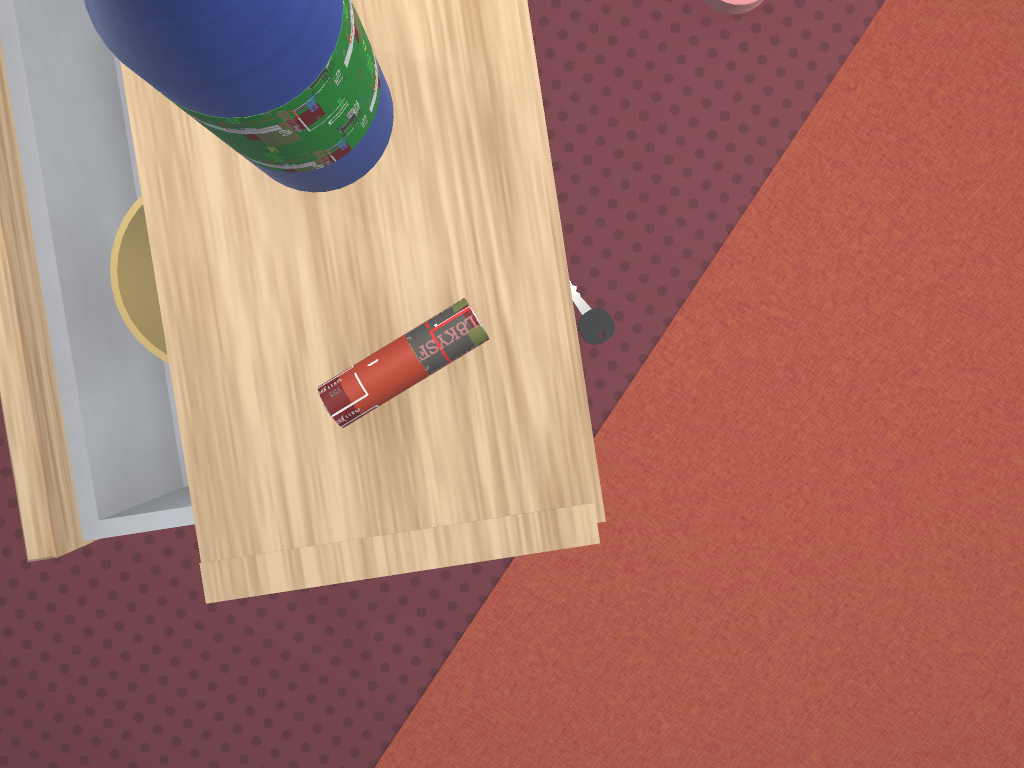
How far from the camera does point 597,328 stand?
27.74 inches

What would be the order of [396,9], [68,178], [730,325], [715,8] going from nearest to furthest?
[396,9] < [68,178] < [715,8] < [730,325]

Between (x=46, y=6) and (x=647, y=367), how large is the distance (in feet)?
3.80

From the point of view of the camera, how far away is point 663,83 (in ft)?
2.31

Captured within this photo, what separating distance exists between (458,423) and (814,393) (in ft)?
4.08

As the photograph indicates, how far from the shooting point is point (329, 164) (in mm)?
335

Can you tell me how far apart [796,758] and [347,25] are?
1522mm

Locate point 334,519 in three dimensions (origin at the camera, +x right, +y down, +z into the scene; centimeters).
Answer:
(-6.9, 5.3, 37.8)

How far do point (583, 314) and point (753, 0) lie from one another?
25.0 cm

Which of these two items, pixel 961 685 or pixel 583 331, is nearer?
pixel 583 331

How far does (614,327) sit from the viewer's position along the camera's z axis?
27.74 inches

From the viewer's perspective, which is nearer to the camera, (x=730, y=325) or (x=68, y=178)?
(x=68, y=178)

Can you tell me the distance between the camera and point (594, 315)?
2.311 ft

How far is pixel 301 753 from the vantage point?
71.5 cm

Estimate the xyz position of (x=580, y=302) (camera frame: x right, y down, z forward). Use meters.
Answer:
(0.050, -0.059, 0.705)

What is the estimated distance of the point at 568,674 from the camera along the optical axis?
1.53 meters

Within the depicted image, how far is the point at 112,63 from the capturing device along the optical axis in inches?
20.58
